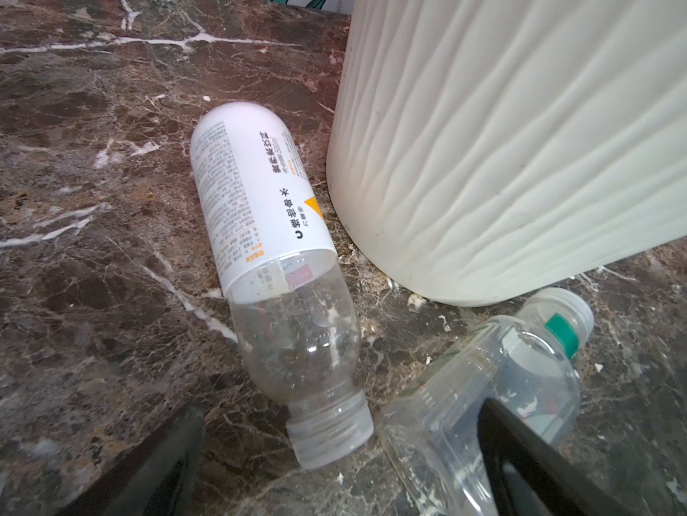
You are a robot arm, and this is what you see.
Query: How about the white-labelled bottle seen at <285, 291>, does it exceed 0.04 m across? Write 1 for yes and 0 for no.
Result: 1
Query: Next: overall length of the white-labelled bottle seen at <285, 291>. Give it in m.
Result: 0.181
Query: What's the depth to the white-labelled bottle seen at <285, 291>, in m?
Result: 0.139
